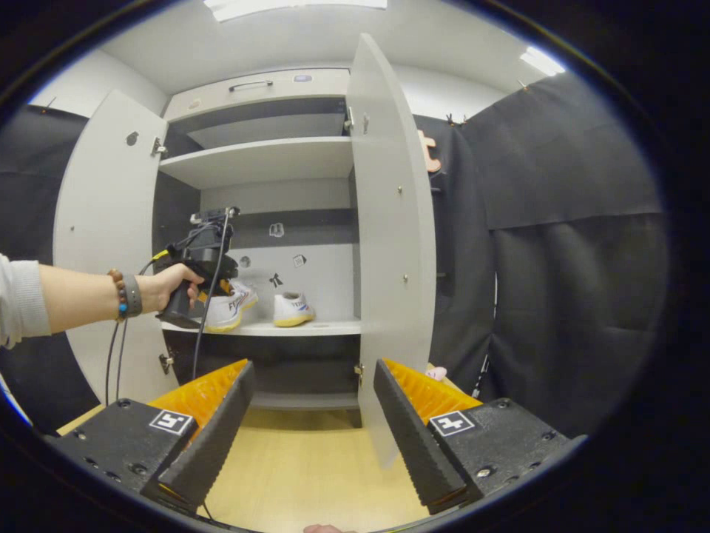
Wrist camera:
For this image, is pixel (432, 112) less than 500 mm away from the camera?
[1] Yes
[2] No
[2]
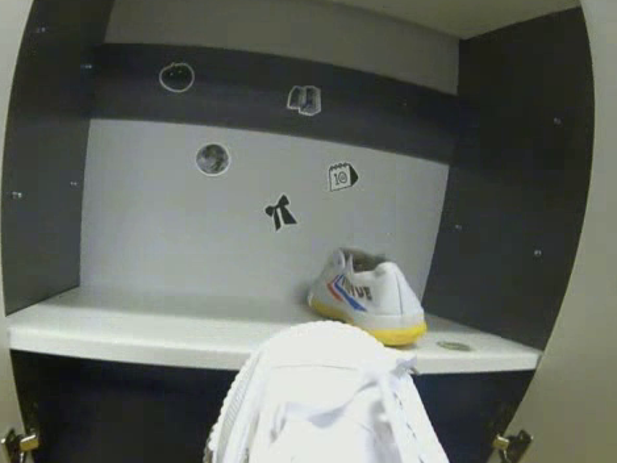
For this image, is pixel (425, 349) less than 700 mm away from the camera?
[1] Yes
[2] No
[1]
